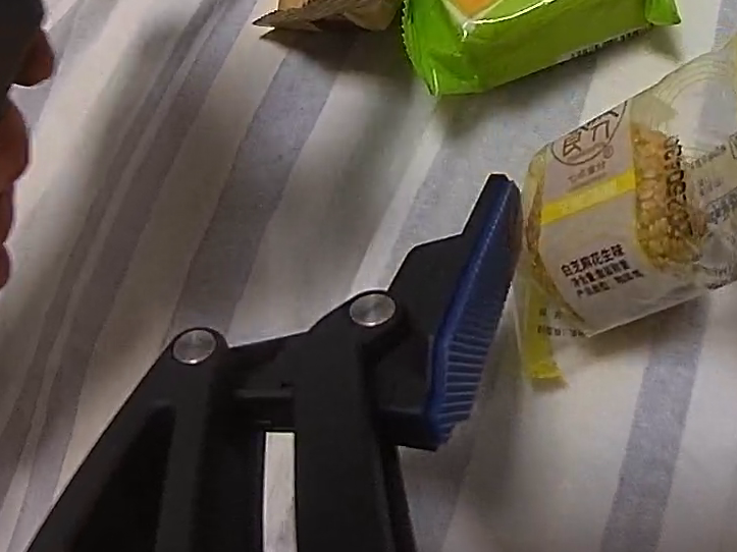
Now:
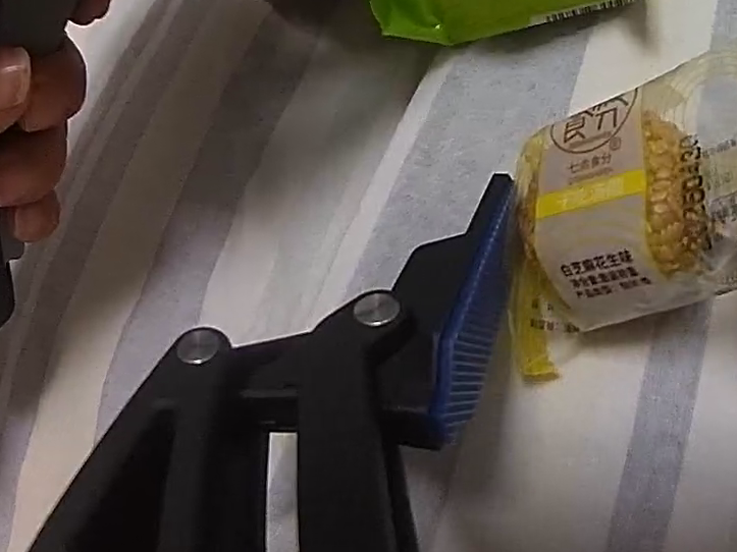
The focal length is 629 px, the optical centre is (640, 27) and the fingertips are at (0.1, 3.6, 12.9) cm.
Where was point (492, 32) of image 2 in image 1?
[518, 76]
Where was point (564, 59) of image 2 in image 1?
[573, 95]
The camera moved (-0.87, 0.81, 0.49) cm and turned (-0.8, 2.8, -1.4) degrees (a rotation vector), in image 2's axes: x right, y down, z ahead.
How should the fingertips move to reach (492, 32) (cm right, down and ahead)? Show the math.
In image 1: (518, 76)
Lens distortion: small
Without the rotation = (518, 76) rotated by (0.8, -2.8, 1.4) degrees = (485, 64)
Shift in y = 64 - 32 = 32 px
Pixels from centre = 64 - 27 = 37 px
Depth = (focal length * move down - pixels from centre * move ahead) / shift = (629 * 0.81 - 37 * 0.49) / 32 = (509.49 - 18.13) / 32 = 491.36 / 32 = 15.4 cm
Right of the camera = (x - centre x) * depth / focal length = (492 - 640) * 15.4 / 629 = -3.6 cm
Down from the camera = (y - centre y) * depth / focal length = (32 - 27) * 15.4 / 629 = 0.1 cm
From the fingertips = (right, down, depth) - fingertips = (-3.6, 0.1, 15.4) - (0.1, 3.6, 12.9) = (-3.7, -3.5, 2.5) cm
Between the fingers? no
